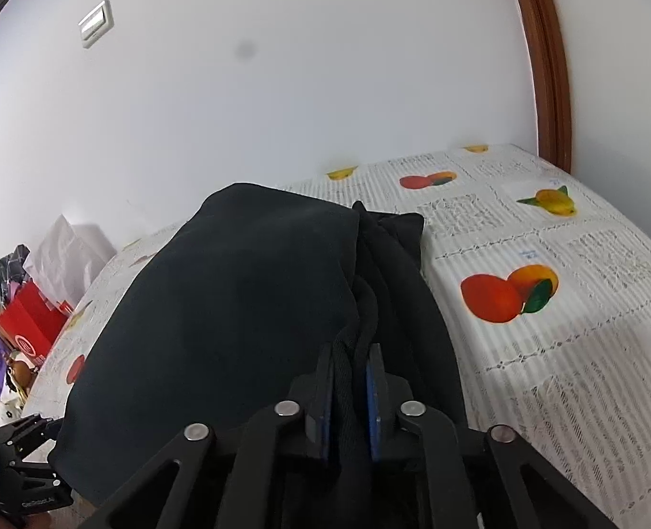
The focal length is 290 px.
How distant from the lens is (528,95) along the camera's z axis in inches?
15.63

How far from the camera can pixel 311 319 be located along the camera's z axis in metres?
0.160

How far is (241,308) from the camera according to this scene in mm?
174

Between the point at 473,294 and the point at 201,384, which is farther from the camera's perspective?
the point at 473,294

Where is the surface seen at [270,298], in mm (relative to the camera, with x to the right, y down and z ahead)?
(-33, 20, 174)

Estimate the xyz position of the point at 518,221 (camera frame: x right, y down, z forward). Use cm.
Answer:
(20.0, -4.8, 25.8)

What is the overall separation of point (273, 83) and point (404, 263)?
0.414 m

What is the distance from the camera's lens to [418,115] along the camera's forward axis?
0.453 m

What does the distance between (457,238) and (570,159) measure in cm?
41.5

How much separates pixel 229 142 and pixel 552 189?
0.526m

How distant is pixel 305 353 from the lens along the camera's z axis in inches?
5.93

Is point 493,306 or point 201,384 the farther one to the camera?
point 493,306

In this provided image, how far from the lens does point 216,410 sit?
0.140 metres

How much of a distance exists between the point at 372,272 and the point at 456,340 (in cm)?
7.4

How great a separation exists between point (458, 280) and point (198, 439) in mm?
217

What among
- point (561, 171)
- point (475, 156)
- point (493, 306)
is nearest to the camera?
point (493, 306)

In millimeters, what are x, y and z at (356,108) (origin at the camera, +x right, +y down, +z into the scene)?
(49, -270, 454)

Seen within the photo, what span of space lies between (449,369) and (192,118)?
1.839ft

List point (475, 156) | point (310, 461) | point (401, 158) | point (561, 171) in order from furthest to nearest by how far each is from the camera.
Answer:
point (401, 158), point (475, 156), point (561, 171), point (310, 461)

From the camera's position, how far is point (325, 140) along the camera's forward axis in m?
0.489

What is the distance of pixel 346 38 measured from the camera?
0.383 metres

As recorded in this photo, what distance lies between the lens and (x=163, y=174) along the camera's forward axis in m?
0.525

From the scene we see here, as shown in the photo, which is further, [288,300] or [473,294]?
[473,294]
